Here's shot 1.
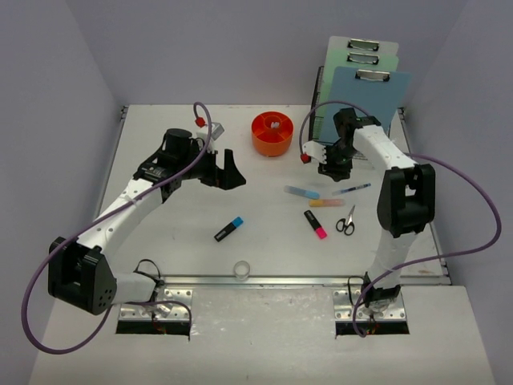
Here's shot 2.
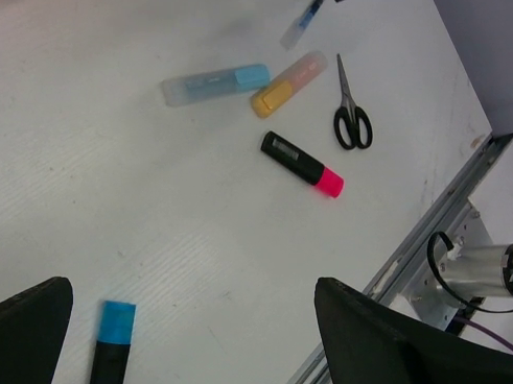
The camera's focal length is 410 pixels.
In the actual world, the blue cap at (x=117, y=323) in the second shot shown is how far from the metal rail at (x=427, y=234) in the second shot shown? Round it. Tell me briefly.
Best guess: 0.43 m.

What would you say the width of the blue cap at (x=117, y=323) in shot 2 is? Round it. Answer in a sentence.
My estimate is 0.03 m.

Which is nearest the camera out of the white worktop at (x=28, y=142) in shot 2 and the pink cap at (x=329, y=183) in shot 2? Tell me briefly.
The white worktop, by the look of it.

